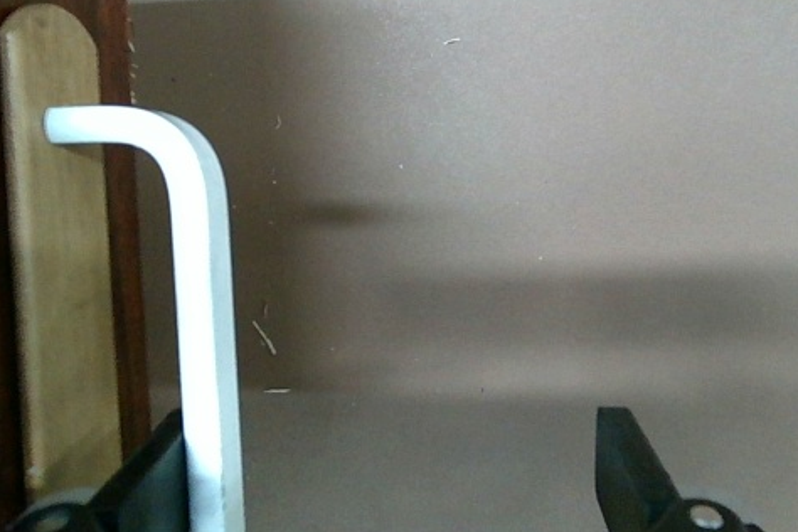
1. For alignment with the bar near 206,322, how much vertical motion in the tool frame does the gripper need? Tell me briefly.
The bar near 206,322 is 36 millimetres up.
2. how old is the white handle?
Can't tell from a photo.
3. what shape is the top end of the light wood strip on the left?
The top end of the strip is rounded.
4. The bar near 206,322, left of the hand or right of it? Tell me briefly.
The bar near 206,322? left.
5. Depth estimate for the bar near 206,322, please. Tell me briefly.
Roughly 131 millimetres from the viewpoint.
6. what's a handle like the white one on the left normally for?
It's for gripping so you can pull or push something open or closed.
